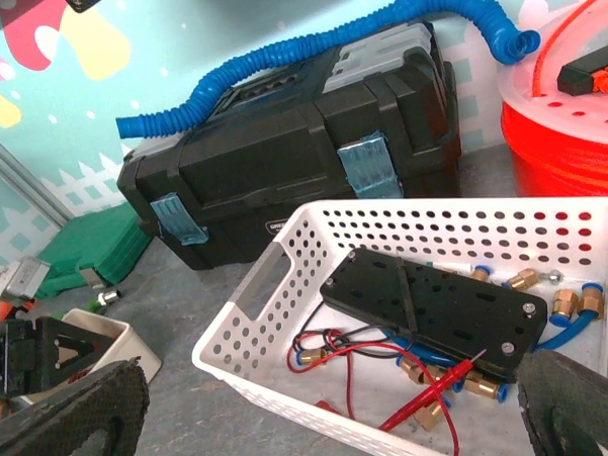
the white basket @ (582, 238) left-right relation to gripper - right
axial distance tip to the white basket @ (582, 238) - 20.1 centimetres
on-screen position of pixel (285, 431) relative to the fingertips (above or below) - below
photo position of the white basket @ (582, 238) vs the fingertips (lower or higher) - higher
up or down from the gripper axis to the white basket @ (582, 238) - down
